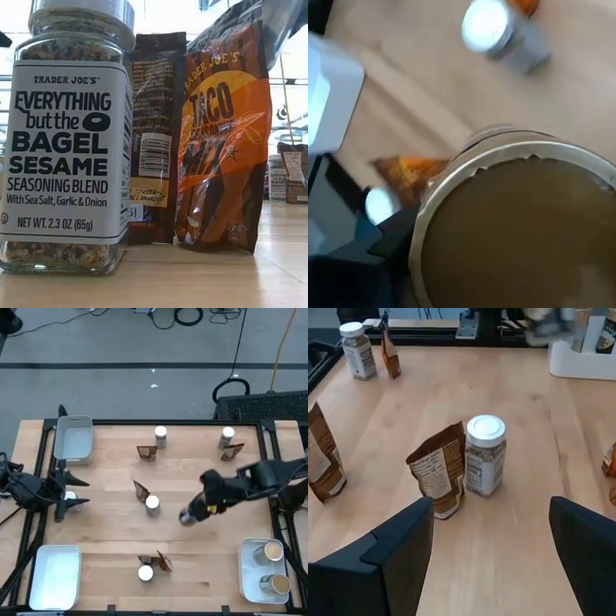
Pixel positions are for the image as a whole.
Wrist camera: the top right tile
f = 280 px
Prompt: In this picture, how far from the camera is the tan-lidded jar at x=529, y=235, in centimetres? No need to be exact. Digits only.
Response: 7

